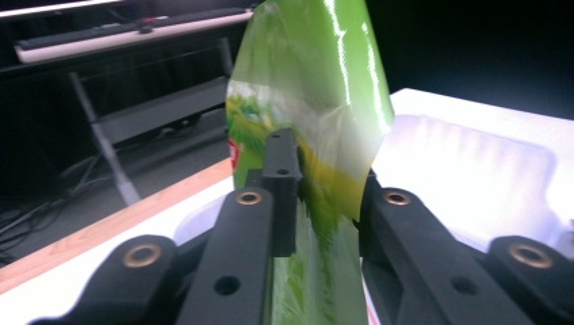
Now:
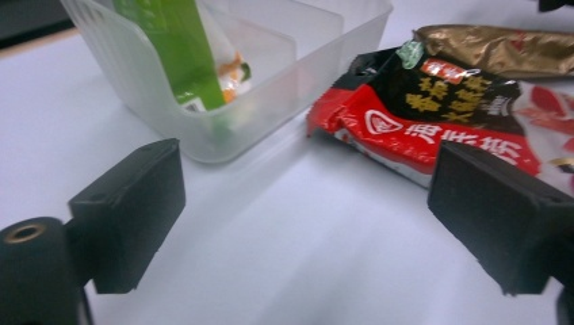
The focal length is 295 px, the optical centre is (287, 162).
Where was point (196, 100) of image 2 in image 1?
out of view
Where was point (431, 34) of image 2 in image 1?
out of view
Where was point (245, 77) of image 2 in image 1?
out of view
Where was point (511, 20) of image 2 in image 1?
out of view
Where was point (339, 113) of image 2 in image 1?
out of view
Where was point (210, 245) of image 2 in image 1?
out of view
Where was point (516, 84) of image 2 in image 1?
out of view
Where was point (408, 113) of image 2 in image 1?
out of view
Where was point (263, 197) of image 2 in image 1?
out of view
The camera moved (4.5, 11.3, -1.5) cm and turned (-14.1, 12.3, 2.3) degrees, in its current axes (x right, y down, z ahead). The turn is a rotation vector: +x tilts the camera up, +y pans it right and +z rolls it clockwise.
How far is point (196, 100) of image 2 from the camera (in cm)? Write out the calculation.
Same point in image 1: out of view, so can't triangulate
Estimated depth: about 17.3 cm
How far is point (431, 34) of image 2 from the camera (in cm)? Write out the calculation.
Same point in image 1: out of view, so can't triangulate
Estimated depth: about 27.0 cm
